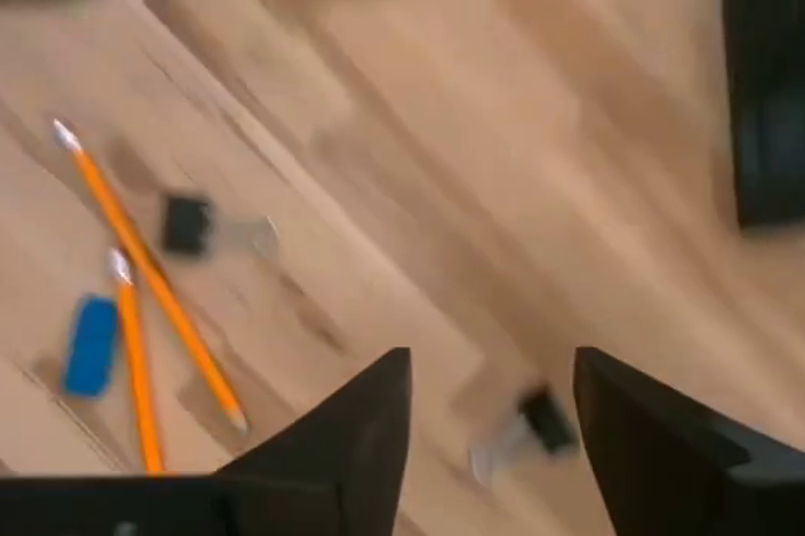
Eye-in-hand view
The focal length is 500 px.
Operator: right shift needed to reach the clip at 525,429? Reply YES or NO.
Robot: YES
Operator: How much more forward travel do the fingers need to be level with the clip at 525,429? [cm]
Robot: The fingertips would draw level with the clip at 525,429 after a forward move of 12.2 centimetres.
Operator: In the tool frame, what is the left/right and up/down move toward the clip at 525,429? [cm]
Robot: The sideways and vertical offset from the gripper's axis to the clip at 525,429 is 2.7 centimetres right and 11.1 centimetres down.
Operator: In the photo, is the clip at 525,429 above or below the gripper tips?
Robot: The clip at 525,429 appears below the gripper tips in the photo.
